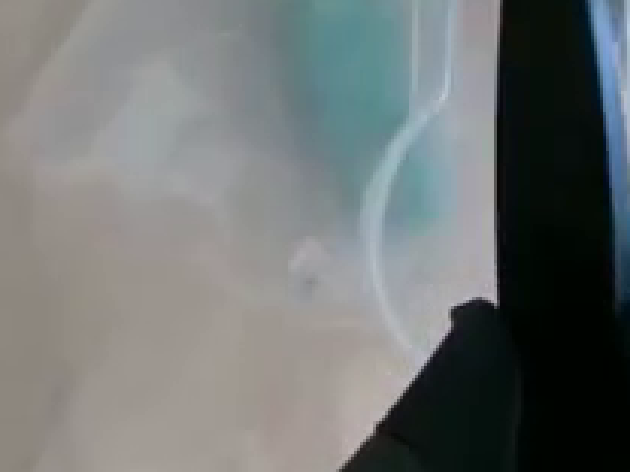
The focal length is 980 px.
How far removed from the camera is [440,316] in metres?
0.434

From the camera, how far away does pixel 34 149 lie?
0.328 m

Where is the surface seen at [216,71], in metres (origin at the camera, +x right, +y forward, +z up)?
(-0.036, 0.381, 0.063)

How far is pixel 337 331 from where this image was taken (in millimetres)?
394

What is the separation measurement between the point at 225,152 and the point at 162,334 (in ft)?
0.241

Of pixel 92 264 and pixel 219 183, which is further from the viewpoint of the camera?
pixel 219 183

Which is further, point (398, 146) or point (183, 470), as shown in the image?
point (398, 146)

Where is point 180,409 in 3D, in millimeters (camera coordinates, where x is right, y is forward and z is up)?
(-43, 343, -57)

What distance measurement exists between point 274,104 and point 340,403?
0.395ft

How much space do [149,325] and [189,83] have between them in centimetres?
9.2

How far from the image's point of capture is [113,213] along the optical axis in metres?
0.341

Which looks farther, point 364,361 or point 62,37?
point 364,361

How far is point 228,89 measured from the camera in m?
0.383

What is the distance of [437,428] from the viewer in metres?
0.076

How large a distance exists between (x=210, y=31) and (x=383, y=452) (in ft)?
1.072

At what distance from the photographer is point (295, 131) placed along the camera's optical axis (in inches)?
15.75

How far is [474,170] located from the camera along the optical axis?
47.0 centimetres

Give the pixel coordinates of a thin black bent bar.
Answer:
(546, 86)
